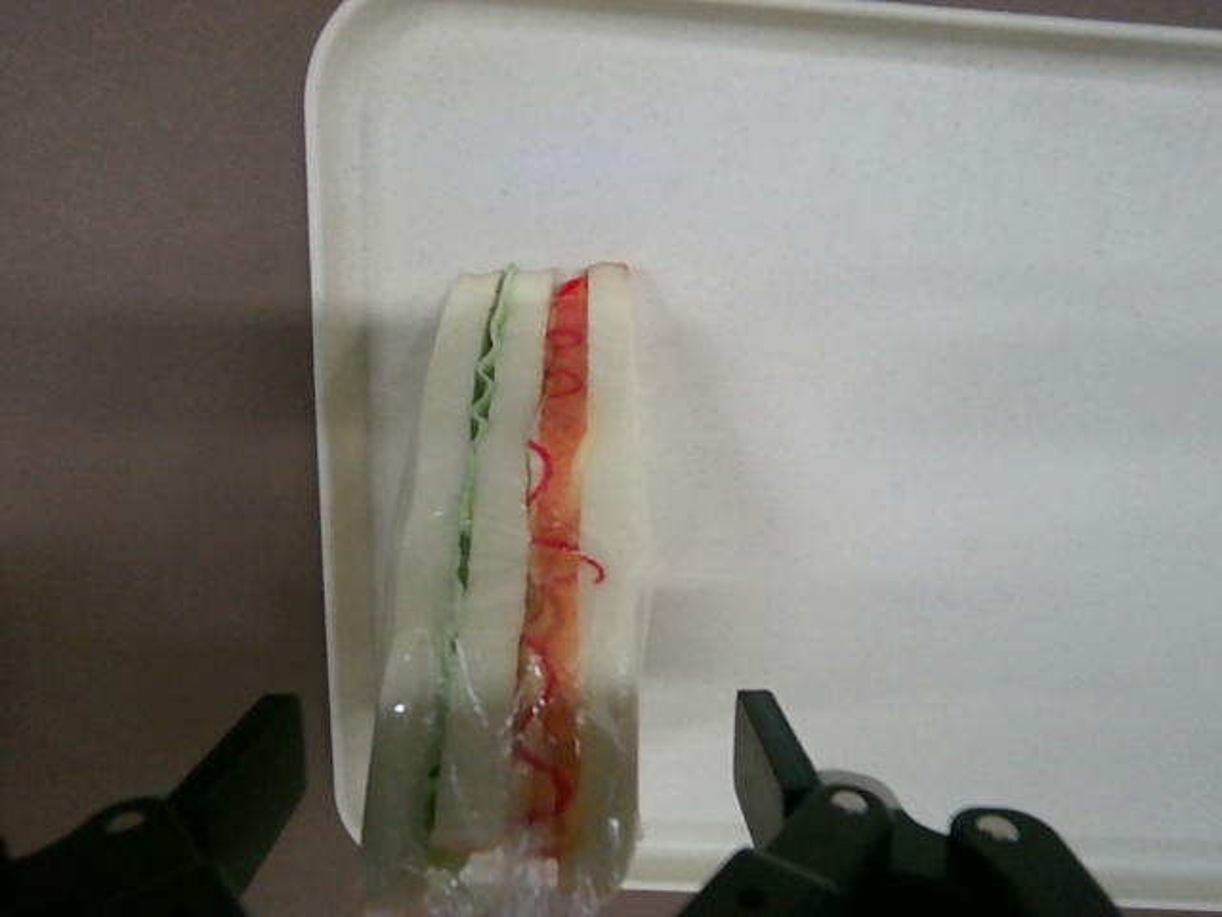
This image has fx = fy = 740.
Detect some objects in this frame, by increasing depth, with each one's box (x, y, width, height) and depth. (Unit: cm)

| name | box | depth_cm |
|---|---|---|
| plastic wrapped sandwich | [363, 264, 284, 653] | 13.7 |
| white tray | [307, 0, 915, 906] | 20.8 |

